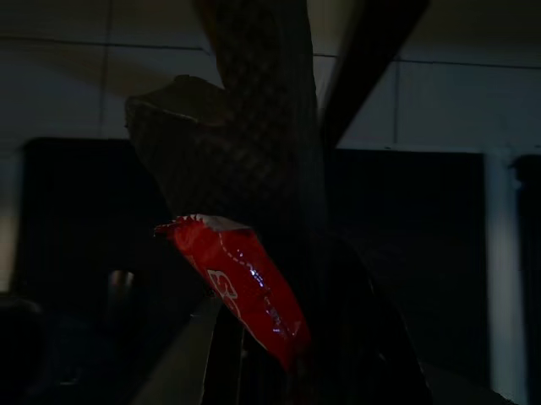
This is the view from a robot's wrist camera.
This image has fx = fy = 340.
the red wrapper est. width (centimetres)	1.1
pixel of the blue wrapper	can't see any blue wrapper
